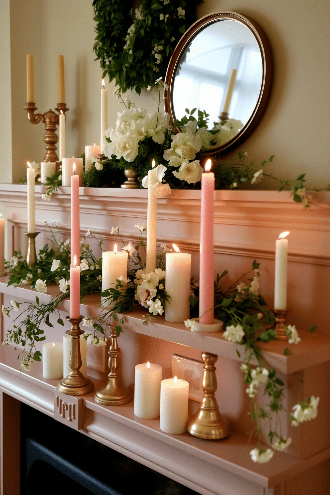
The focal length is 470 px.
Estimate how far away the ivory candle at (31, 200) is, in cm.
136.5
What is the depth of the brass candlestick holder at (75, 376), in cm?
115.1
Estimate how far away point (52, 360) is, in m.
1.269
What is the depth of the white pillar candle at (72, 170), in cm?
126.2
